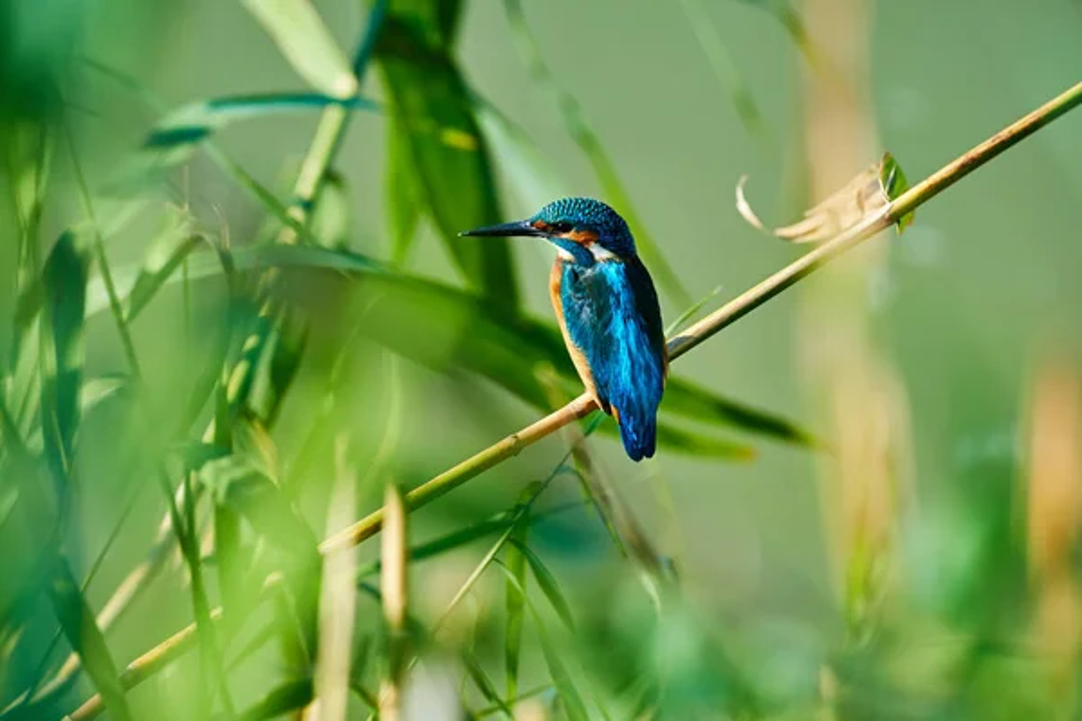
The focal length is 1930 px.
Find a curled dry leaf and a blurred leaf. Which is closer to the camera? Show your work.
Curled dry leaf: at (839, 204), depth ≈ 84.6 cm
Blurred leaf: at (491, 343), depth ≈ 93.5 cm
Compare the depths: 84.6 < 93.5
Closer: curled dry leaf
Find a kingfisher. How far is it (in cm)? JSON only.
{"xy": [603, 312], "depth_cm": 84.8}
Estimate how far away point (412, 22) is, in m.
1.058
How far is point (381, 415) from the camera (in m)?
0.914
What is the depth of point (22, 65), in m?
0.694
